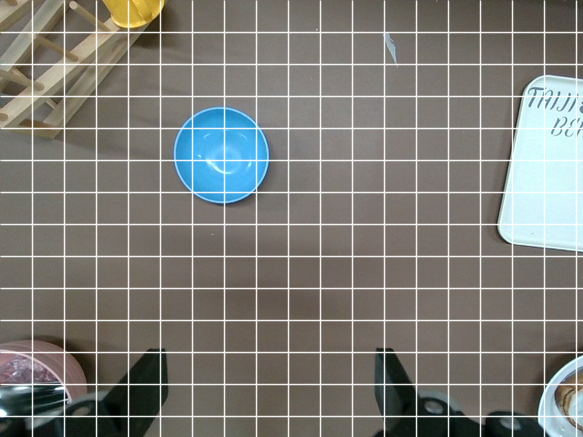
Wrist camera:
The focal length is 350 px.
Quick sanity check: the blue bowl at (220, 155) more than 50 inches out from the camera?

no

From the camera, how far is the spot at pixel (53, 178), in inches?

approx. 21.7 inches

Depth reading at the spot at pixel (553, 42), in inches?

approx. 21.2 inches

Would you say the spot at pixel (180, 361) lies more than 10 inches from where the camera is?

yes

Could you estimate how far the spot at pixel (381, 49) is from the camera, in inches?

approx. 21.0 inches

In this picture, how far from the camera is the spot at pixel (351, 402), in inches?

approx. 24.1 inches

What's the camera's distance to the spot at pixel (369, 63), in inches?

approx. 21.1 inches

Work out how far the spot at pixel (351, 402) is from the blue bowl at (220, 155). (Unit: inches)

approx. 18.6 inches

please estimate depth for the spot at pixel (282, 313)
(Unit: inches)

approx. 23.1 inches

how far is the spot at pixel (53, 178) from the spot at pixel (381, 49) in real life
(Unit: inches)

approx. 21.6 inches

